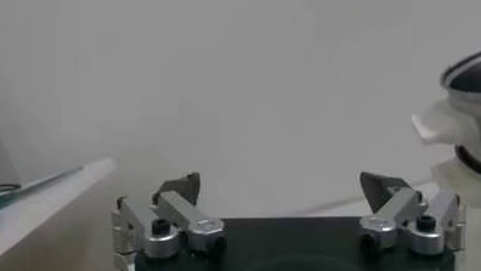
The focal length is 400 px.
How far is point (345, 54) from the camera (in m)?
0.660
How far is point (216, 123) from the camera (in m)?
0.700
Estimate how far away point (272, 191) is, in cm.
70.5
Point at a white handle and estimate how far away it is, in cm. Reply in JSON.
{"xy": [443, 125], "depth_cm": 33.8}
